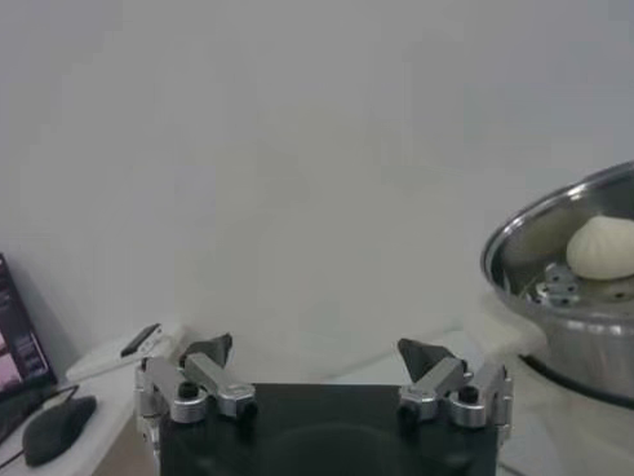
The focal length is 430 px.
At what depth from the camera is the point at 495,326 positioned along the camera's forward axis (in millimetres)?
352

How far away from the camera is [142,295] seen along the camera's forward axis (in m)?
0.742

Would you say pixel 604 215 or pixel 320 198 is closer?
pixel 604 215

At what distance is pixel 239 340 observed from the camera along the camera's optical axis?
751 millimetres

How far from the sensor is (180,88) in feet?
2.137

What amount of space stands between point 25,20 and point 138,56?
190mm

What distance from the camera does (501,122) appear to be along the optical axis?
635mm

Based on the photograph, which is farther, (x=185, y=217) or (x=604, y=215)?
(x=185, y=217)

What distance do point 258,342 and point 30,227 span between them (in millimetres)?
451

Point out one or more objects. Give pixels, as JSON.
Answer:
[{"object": "steamer", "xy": [608, 312]}]

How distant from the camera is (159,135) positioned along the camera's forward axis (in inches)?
26.44

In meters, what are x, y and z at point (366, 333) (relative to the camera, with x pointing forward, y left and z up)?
(0.734, -0.084, -0.163)

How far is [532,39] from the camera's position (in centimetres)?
59.8

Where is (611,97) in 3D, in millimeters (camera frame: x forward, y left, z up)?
(609, -413, 197)

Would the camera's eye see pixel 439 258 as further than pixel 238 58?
Yes

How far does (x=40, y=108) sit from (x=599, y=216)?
31.39 inches

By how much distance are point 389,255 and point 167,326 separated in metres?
0.399

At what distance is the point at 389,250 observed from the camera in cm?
69.7
